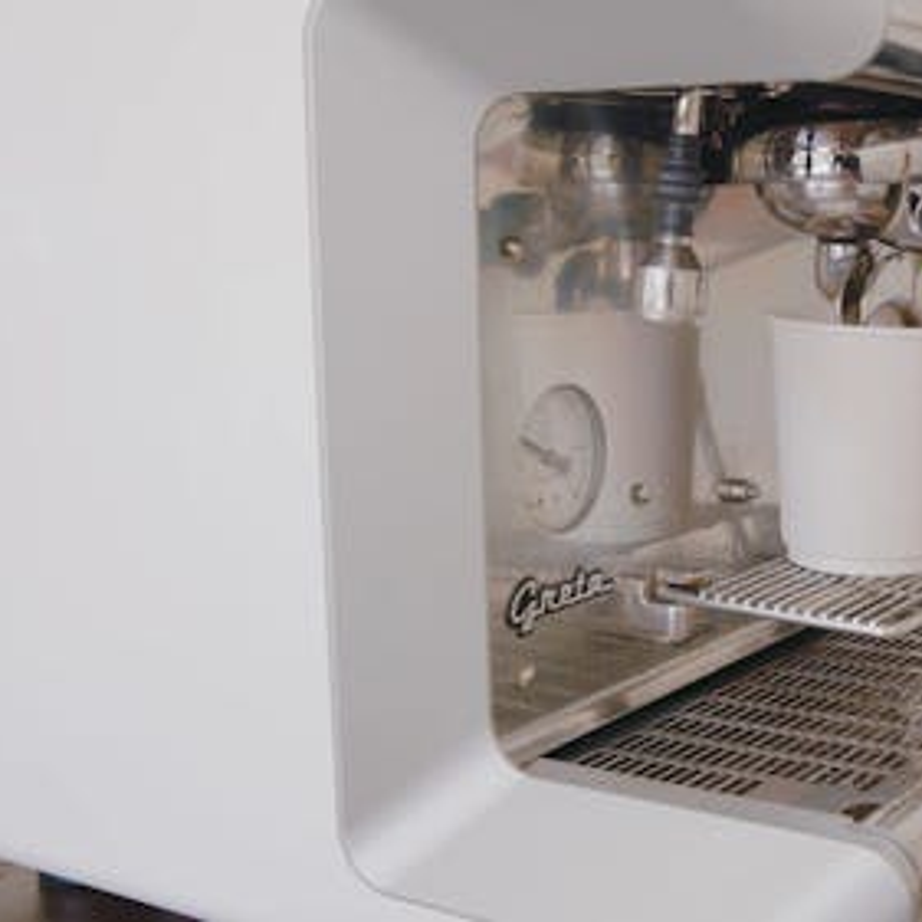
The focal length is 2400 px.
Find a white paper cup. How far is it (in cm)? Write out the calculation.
Location: (867, 441)
Opposite edges: (858, 572), (877, 329)
Apparent size = √((877 - 858)² + (572 - 329)²) = 244 px
Actual size ≈ 9.0 cm
Distance from the camera = focal length × actual size / apparent size = 2400 × 9.0 / 244 = 88.5 cm
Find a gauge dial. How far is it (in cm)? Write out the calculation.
Location: (562, 457)
Opposite edges: (556, 529), (565, 385)
Apparent size = √((565 - 556)² + (529 - 385)²) = 144 px
Actual size ≈ 5.3 cm
Distance from the camera = focal length × actual size / apparent size = 2400 × 5.3 / 144 = 88.3 cm
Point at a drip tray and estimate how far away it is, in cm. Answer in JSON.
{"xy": [838, 713], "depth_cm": 92.6}
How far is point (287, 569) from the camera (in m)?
0.771
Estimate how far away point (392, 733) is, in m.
0.788
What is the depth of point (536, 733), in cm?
85.7
